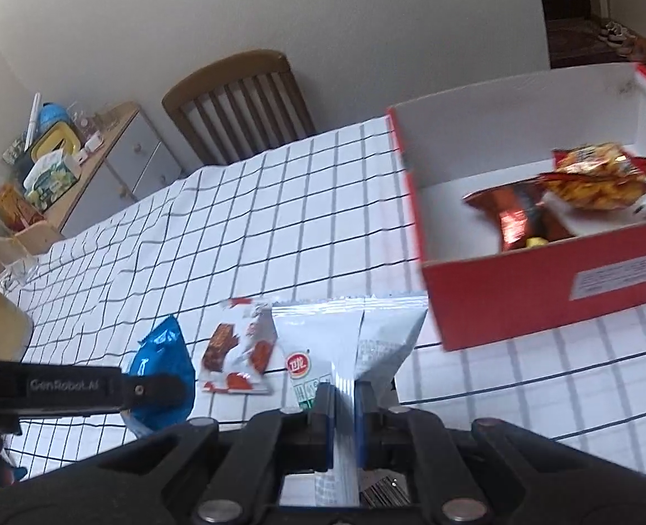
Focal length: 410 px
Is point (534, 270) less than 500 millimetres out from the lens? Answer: yes
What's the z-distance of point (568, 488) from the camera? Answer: about 53 millimetres
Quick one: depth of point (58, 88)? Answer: about 1102 millimetres
